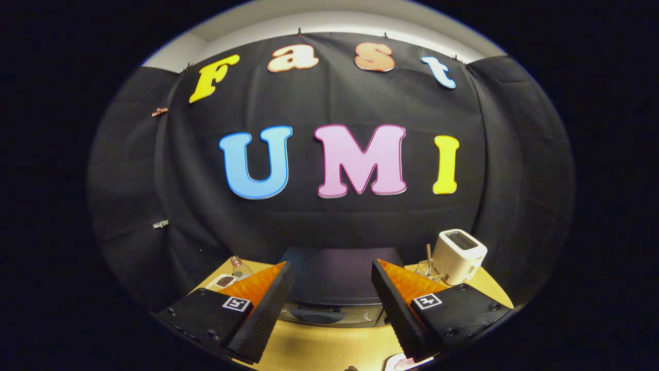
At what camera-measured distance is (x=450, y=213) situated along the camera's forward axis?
68.1cm

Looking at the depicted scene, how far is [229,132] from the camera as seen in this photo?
0.574 meters

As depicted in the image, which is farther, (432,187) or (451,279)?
(432,187)

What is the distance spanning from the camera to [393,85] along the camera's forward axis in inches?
22.54

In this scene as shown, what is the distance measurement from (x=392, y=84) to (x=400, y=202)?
0.616 metres

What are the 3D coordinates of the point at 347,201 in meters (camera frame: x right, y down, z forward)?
(0.051, 0.059, 0.648)

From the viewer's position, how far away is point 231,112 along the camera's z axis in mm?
556

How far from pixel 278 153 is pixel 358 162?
30.8 cm

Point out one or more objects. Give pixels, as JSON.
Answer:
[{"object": "table", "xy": [329, 350]}, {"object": "toaster oven", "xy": [337, 281]}]

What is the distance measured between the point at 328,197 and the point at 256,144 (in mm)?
381

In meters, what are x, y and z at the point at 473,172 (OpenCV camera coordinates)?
(0.758, -0.097, 0.654)

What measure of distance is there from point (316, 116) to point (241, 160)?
14.40 inches

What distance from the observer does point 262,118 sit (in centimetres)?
57.7

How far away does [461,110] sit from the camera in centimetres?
59.6

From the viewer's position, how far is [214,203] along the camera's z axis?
2.056 feet

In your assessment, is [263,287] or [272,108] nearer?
[263,287]

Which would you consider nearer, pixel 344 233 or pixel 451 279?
pixel 451 279

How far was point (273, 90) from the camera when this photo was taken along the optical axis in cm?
55.5
